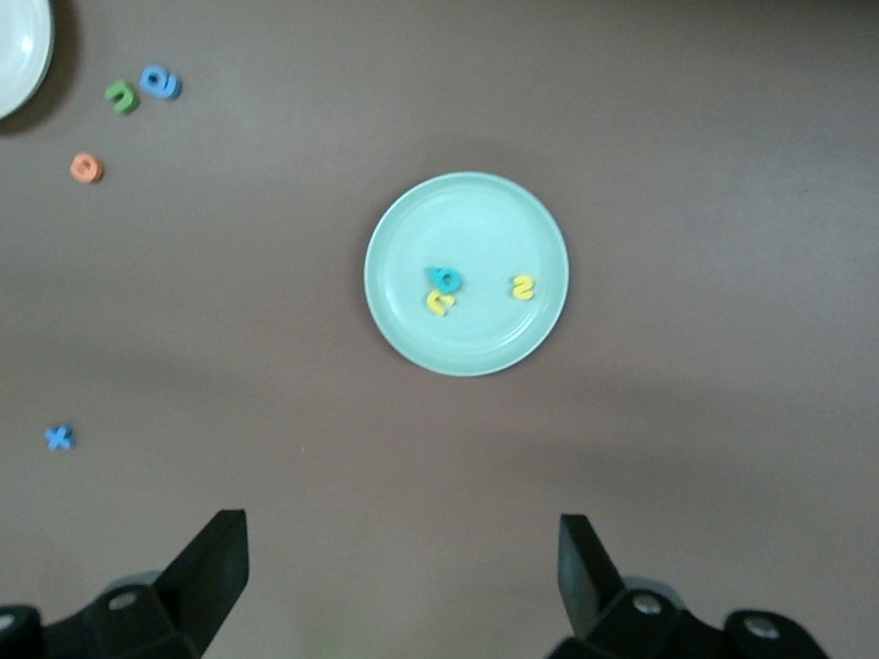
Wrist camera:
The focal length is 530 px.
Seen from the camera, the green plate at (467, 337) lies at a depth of 55.1 cm.
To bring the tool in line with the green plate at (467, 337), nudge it right.
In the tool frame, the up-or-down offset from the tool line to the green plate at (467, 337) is 0.9 cm up.
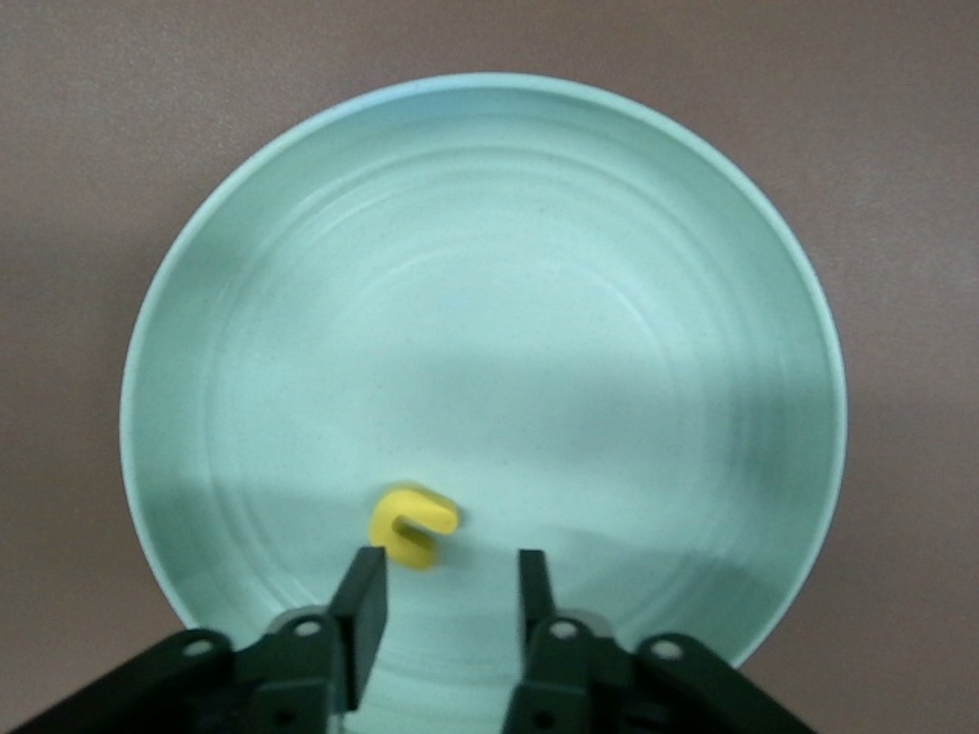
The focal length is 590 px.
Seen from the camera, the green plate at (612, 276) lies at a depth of 17.5 cm.
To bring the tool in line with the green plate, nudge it right.
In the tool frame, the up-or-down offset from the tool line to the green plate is 8.5 cm up.
